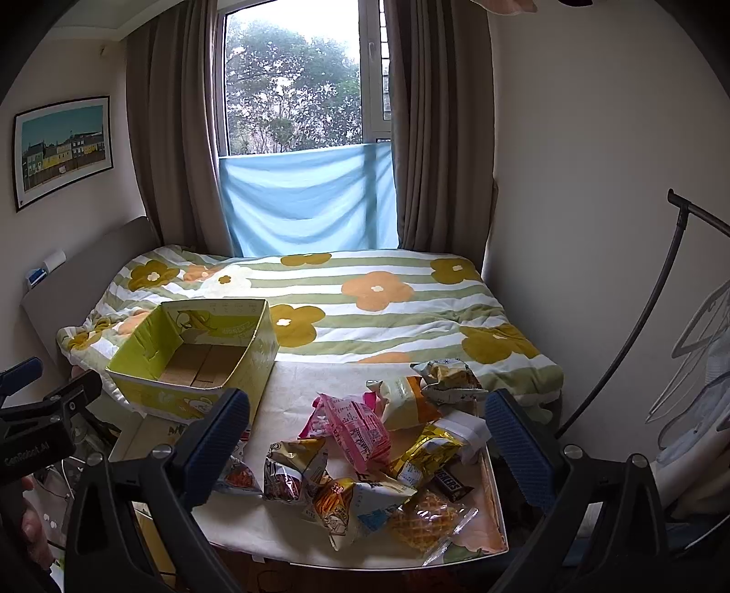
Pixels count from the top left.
In terms of depth, which comes first from the camera: the spot at column 222, row 283 or the spot at column 537, row 371? Return JSON. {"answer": "spot at column 537, row 371"}
Is the spot at column 435, row 371 more than 60 centimeters from where the picture was taken? Return JSON. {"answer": false}
Could you estimate how far the spot at column 171, row 378 is from the camera in cm? Return JSON. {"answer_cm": 50.5}
Tell me if the spot at column 299, row 109 is beyond 90 centimeters from the camera. Return JSON. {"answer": true}
Find which of the spot at column 245, row 139 and the spot at column 559, row 122 lies farther from the camera. Return JSON. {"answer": "spot at column 245, row 139"}
I need the actual distance from the spot at column 222, row 283 to the spot at column 245, row 139, not the on-screen one. Use cm. Return JSON. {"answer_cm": 95.0}
